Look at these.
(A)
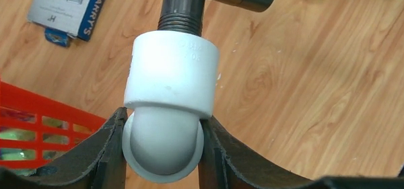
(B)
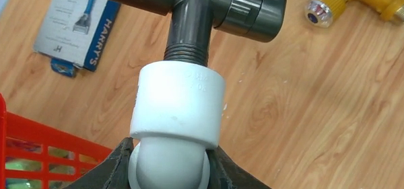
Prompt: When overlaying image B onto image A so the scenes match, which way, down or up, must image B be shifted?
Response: up

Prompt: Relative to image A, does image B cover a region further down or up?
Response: up

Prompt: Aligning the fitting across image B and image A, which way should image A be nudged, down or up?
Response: down

